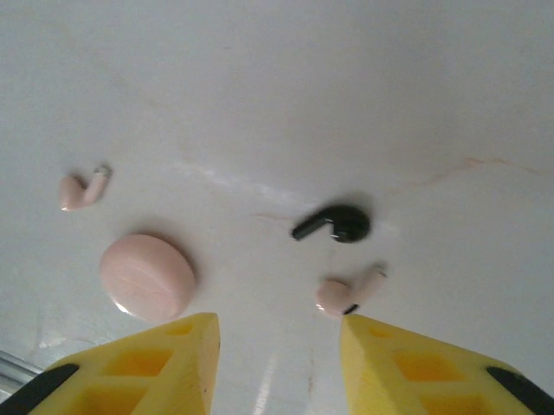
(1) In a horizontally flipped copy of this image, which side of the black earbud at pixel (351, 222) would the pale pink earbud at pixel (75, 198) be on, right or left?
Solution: right
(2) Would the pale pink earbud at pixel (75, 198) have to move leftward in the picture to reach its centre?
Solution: no
